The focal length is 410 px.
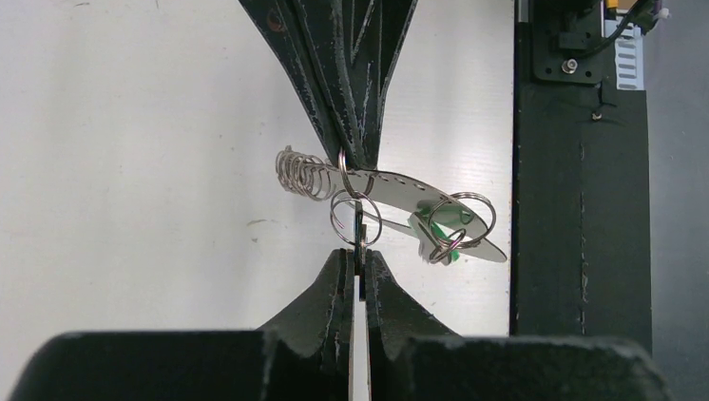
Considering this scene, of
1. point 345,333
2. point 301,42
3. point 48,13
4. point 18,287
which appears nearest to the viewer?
point 345,333

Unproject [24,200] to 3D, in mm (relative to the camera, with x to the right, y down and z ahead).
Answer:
(-295, 0, 372)

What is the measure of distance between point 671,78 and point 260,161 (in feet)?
1.350

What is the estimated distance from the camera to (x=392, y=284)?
0.107m

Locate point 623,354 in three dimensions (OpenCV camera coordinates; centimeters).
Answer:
(2.2, 1.2, 3.2)

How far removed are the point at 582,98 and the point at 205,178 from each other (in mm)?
365

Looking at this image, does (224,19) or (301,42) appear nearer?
(301,42)

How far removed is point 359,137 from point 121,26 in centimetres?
37.1

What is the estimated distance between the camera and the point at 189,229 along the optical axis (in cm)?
37.2

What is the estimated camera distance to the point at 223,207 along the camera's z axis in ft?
1.230

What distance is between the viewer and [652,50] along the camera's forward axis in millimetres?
405

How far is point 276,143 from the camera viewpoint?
38.3cm

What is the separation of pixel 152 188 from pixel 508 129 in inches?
13.15

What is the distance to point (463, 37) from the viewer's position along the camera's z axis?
15.75 inches

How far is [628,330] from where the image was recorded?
0.368 meters

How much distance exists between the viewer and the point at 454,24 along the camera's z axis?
0.402 m

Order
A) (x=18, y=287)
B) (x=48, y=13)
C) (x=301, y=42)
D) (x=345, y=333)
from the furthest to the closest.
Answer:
(x=48, y=13), (x=18, y=287), (x=301, y=42), (x=345, y=333)

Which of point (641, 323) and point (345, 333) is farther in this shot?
point (641, 323)

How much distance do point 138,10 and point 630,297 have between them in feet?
1.758

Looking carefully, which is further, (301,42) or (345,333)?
(301,42)

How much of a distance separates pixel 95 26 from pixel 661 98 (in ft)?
1.811

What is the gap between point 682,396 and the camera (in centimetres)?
36.2

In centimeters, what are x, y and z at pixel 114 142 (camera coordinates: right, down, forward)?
(-21.9, -5.3, 38.1)
